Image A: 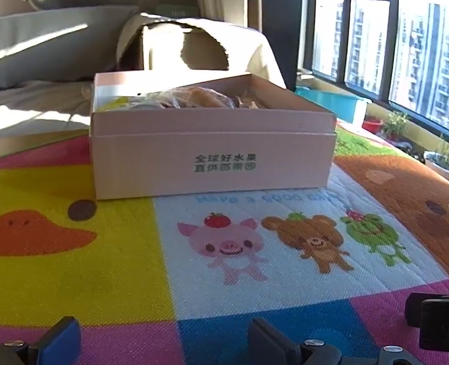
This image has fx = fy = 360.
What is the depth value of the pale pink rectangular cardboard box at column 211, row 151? I'd estimate 271 millimeters.
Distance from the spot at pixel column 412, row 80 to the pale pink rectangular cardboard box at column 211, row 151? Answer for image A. 2970 millimeters
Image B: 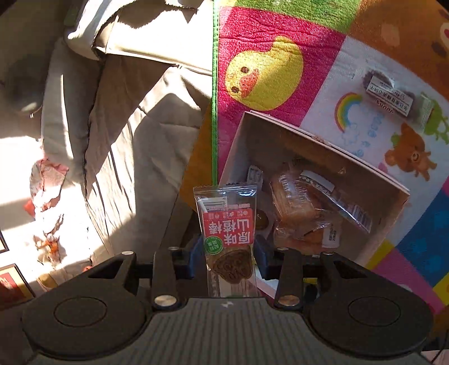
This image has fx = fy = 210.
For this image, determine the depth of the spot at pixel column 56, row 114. About 729 millimeters from the camera.
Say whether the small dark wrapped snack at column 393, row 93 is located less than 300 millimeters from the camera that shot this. yes
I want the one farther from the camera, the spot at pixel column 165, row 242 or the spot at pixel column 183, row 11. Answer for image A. The spot at pixel column 183, row 11 is more distant.
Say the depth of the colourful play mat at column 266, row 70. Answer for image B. The camera is 260 millimeters from the colourful play mat at column 266, row 70.
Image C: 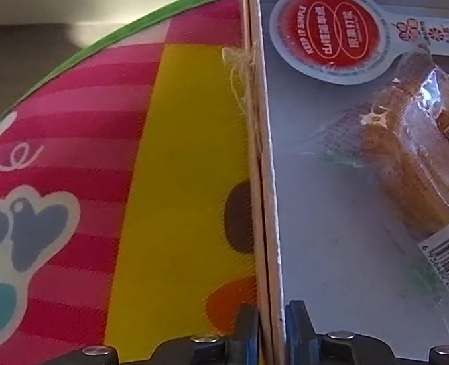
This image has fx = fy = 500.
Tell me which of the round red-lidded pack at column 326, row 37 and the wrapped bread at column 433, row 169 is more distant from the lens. the round red-lidded pack
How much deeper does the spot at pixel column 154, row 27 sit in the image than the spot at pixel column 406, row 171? 79 millimeters more distance.
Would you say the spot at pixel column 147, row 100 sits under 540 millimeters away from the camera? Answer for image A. yes
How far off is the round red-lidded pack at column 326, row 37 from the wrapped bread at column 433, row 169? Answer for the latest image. Around 82 millimeters, point to point.
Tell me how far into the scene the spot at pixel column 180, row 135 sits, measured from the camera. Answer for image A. 259 millimeters.
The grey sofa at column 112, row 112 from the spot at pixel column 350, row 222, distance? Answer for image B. Around 847 millimeters.
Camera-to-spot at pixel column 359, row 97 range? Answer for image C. Roughly 213 millimeters.
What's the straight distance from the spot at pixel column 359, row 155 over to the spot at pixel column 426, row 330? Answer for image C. Around 74 millimeters.
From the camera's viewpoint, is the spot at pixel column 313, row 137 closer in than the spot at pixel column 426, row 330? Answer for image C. no
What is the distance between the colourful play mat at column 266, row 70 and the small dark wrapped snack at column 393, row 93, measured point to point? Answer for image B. About 176 millimeters, straight-line.
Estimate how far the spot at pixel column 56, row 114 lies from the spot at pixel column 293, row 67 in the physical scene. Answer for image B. The distance is about 1089 millimeters.
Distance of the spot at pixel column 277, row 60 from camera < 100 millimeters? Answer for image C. no
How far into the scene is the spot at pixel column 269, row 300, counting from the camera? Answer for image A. The depth is 183 millimeters.
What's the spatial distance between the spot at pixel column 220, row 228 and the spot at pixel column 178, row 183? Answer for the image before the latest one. Roughly 712 millimeters.
